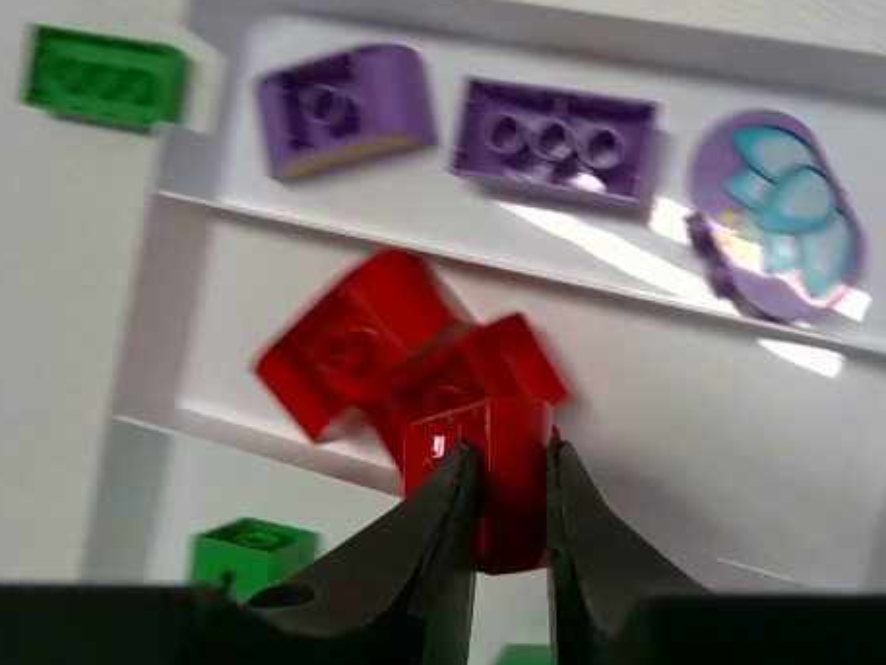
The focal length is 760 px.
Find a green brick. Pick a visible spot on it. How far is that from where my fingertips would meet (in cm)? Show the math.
Where the fingertips would meet: pixel (515, 458), depth: about 14.9 cm
Green brick: pixel (88, 76), depth: about 29.2 cm
Forward = object depth - fingertip depth = 29.2 - 14.9 = 14.3 cm
Right of the fingertips: about -17.2 cm
Down from the fingertips: about -13.2 cm
Total distance = sqrt(forward^2 + right^2 + down^2) = sqrt(14.3^2 + (-17.2)^2 + (-13.2)^2) = 26.0 cm
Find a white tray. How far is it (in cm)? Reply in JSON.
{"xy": [768, 450], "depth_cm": 24.9}
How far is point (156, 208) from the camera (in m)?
0.260
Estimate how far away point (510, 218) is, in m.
0.264
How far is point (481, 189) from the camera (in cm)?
26.6
